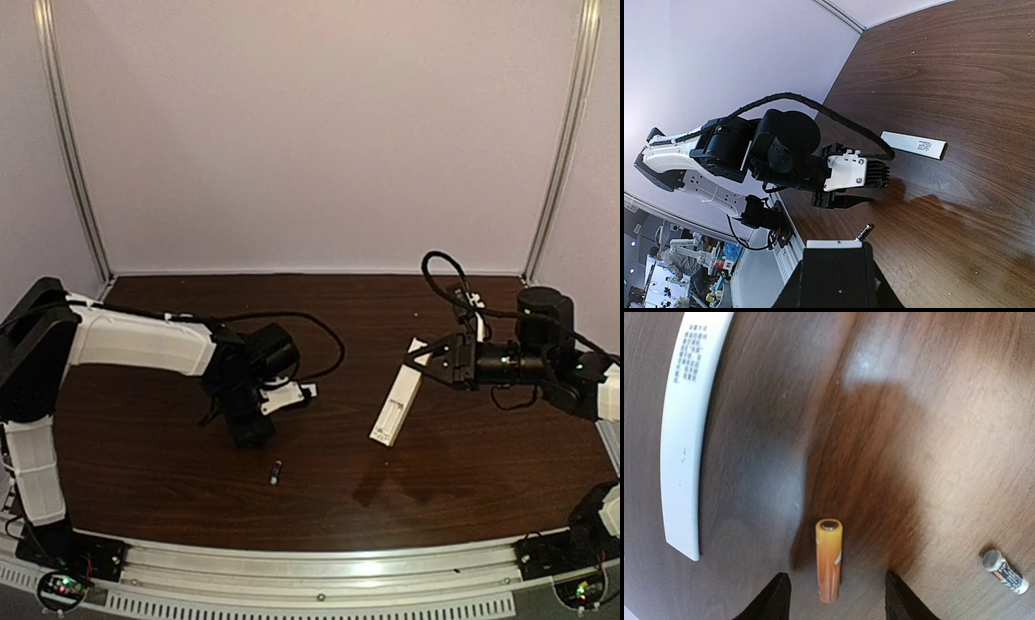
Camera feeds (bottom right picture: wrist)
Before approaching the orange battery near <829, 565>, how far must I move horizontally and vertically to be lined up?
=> Left by 0.3 cm and up by 1.6 cm.
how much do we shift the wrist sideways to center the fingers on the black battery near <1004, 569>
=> Right by 7.8 cm.
